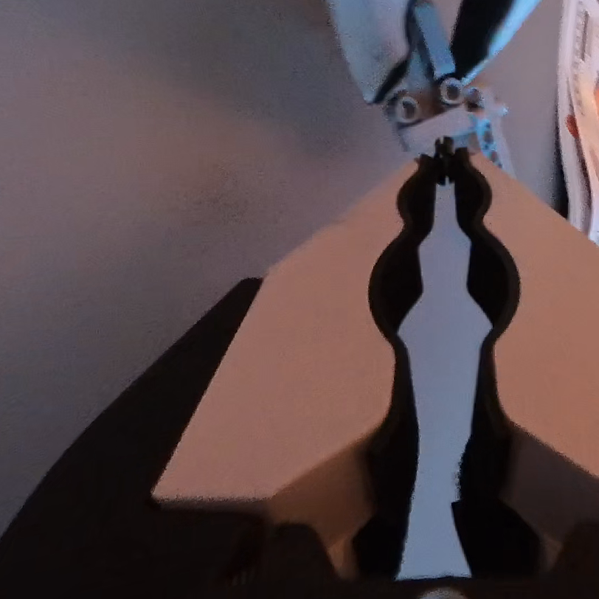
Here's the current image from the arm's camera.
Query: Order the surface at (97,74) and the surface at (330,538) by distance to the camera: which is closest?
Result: surface at (330,538)
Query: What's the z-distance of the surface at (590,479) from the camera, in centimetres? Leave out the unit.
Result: 6.3
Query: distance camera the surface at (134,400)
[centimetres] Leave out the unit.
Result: 8.5
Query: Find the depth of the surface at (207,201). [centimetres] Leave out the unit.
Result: 15.2
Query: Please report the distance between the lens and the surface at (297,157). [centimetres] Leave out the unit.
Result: 16.9
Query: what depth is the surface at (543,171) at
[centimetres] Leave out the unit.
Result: 25.9
